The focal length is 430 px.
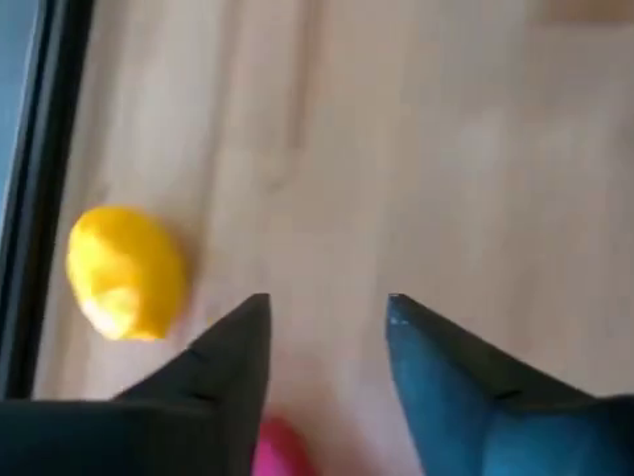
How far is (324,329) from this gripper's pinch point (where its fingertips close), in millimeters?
100

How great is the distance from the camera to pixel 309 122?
0.213 metres

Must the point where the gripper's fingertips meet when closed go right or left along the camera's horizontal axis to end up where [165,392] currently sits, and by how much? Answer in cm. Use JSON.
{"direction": "left", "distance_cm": 2.5}

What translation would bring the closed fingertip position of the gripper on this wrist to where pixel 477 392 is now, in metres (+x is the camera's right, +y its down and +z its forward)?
(0.020, 0.003, -0.045)

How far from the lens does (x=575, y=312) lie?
0.183 metres

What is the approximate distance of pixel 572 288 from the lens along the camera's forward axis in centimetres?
18.4

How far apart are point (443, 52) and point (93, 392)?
256mm

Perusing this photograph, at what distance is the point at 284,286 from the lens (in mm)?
212

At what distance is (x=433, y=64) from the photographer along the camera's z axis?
20.0 centimetres

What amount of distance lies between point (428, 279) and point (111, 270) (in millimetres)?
141

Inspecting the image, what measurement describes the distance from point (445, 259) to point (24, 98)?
24.4 cm

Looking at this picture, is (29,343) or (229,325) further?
(29,343)

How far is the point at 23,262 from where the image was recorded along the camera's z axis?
9.01 inches

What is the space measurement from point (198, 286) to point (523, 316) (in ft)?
0.510

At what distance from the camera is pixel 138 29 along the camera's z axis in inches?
9.37

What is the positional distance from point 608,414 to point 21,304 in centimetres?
27.2

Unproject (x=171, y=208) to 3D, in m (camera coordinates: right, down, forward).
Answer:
(-0.080, -0.016, 0.228)

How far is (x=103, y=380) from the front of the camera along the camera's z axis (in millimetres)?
234

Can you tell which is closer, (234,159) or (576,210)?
(576,210)

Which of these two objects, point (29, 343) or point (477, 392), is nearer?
point (477, 392)

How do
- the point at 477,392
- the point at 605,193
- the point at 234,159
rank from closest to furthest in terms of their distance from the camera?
the point at 477,392, the point at 605,193, the point at 234,159

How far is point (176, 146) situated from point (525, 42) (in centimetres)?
17.6

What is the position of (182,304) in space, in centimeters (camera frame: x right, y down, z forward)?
(-7.2, 3.6, 22.4)

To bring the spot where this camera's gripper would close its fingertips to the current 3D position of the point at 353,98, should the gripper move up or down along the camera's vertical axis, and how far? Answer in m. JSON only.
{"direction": "up", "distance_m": 0.087}

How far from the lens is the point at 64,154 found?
24.2 centimetres

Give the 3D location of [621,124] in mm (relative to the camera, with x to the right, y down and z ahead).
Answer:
(125, -47, 182)

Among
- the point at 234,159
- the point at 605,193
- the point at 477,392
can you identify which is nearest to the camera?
the point at 477,392
